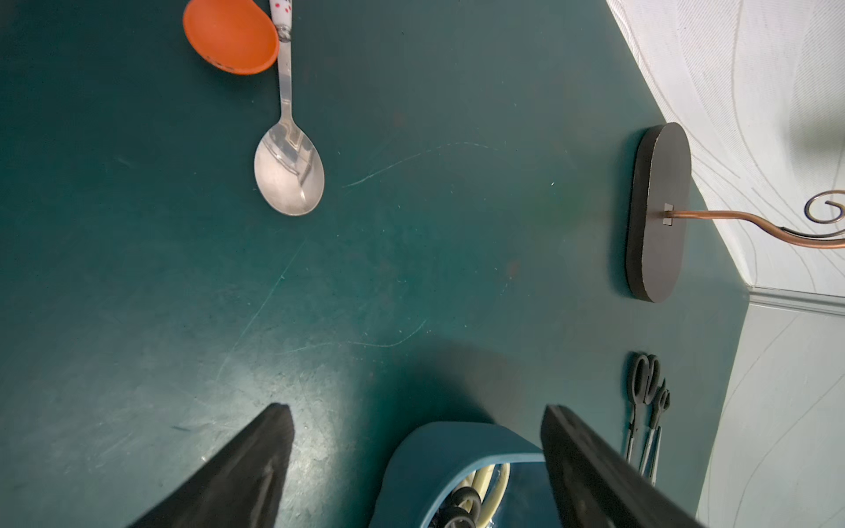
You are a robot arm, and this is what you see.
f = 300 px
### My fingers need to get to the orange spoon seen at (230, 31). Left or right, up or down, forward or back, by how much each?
To touch the orange spoon seen at (230, 31), the robot must shift its gripper 9.4 centimeters left, 11.6 centimeters up and 11.7 centimeters forward.

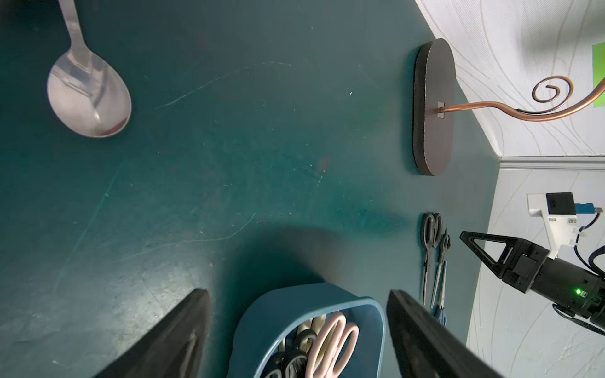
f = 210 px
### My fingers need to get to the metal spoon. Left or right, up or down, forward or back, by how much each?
To touch the metal spoon, the robot must shift its gripper 11.8 centimeters left, 7.6 centimeters up and 6.4 centimeters forward.

